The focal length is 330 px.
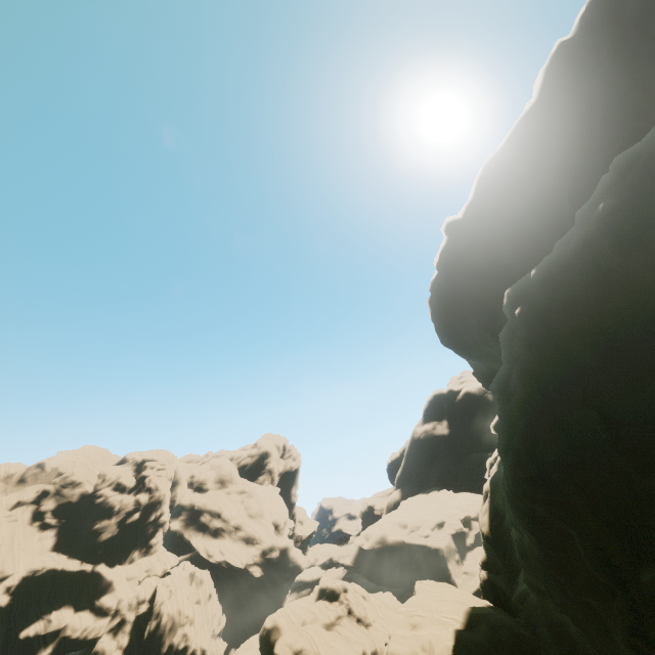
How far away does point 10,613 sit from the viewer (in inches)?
1650

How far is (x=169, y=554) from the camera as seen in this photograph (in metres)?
56.1

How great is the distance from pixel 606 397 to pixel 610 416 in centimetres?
59

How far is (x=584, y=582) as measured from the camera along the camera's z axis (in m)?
11.0

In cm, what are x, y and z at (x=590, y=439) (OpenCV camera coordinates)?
(867, 370, 1081)

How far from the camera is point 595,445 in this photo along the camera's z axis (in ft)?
34.9

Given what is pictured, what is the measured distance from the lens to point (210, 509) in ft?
255

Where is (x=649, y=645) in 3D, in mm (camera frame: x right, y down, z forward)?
(9076, 8960, 9234)

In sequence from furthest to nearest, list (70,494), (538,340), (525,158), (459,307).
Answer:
(70,494), (459,307), (525,158), (538,340)

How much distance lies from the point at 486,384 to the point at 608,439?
3859 cm

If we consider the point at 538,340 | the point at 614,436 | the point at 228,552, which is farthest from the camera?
the point at 228,552

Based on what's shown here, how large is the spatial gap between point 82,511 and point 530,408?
70.9 metres

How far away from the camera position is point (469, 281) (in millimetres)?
37469

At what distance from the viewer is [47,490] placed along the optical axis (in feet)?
181

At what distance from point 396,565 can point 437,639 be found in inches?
2115

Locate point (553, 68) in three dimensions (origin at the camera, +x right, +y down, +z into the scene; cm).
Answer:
(1957, -2250, 2841)

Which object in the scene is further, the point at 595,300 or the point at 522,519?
the point at 522,519

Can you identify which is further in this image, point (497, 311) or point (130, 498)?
point (130, 498)

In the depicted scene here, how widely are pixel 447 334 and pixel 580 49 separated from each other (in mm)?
28864

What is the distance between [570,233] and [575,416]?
7.15 metres

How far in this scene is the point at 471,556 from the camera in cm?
5925

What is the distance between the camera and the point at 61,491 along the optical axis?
182 ft

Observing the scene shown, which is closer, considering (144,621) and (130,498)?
(144,621)
